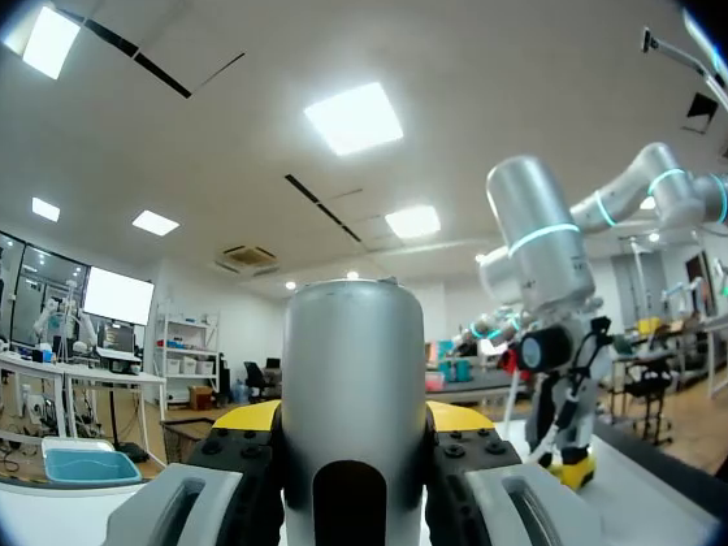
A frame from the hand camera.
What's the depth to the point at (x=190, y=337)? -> I'd estimate 4.25 m.
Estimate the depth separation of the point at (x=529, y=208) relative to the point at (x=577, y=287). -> 0.04 m more distance.
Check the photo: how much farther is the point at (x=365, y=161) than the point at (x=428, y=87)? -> I'd say 0.80 m.
